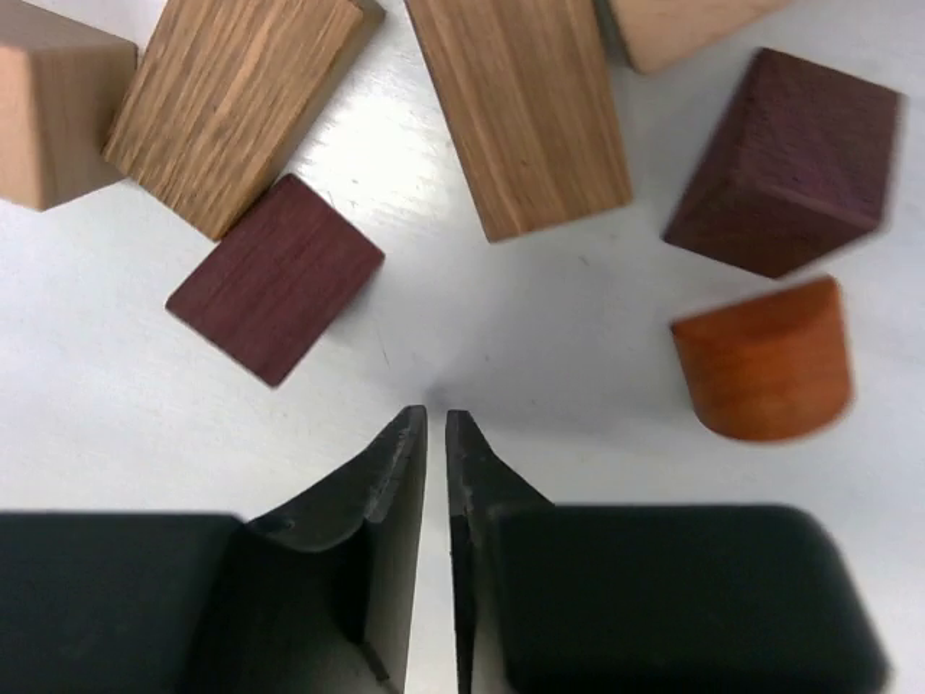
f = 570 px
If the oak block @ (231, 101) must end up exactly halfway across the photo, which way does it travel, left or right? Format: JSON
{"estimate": "right"}
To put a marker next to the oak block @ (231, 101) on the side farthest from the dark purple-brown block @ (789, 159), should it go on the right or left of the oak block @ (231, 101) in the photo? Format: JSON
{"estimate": "left"}
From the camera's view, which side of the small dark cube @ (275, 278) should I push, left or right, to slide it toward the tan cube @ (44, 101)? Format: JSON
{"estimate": "right"}
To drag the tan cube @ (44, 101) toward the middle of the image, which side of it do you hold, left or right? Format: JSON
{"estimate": "right"}
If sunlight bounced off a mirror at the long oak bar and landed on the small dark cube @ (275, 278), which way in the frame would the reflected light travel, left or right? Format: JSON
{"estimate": "left"}
